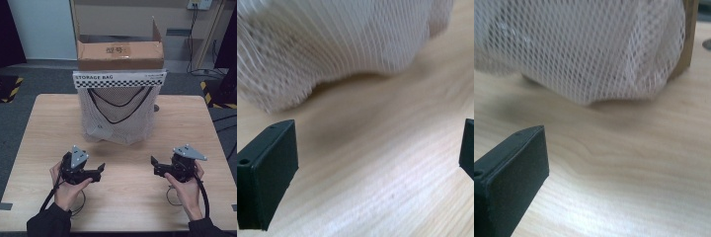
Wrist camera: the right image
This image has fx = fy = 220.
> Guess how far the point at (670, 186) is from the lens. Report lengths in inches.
around 7.3 in
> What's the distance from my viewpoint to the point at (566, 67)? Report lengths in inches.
around 8.8 in
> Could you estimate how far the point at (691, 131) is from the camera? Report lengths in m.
around 0.221 m
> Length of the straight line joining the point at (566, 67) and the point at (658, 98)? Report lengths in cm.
around 12.2 cm
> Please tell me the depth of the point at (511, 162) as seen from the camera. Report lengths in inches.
around 2.8 in
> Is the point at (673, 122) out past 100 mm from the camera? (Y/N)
Y
